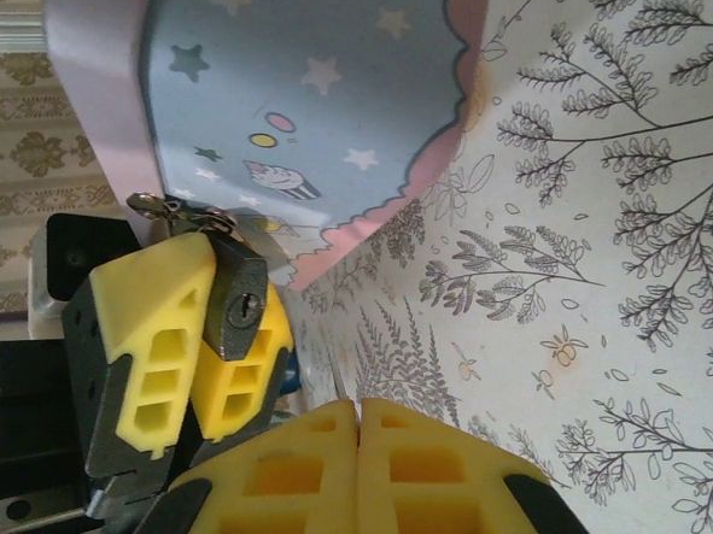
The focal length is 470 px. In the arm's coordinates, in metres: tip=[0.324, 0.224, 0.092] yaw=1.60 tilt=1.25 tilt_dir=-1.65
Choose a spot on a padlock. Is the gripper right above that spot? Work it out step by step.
Padlock: at (241, 303)
Spot straight below the gripper: (654, 348)
Error right in the image ≈ -0.053 m
Error up in the image ≈ 0.005 m
Image right, in the arm's axes = (cos(yaw), sin(yaw)) = (cos(1.60), sin(1.60)) = (-0.029, 1.000)
Image up, in the arm's axes = (-sin(yaw), cos(yaw)) = (-1.000, -0.029)
Move = error right × image right + error up × image up = -0.053 × (-0.029, 1.000) + 0.005 × (-1.000, -0.029) = (-0.003, -0.053) m
New position = tip + move = (0.324, 0.224) + (-0.003, -0.053) = (0.321, 0.171) m
Distance to move = √((-0.003)² + (-0.053)²) = 0.053 m
Lined up (within 0.02 m)? 0.053 ≥ 0.02, so no
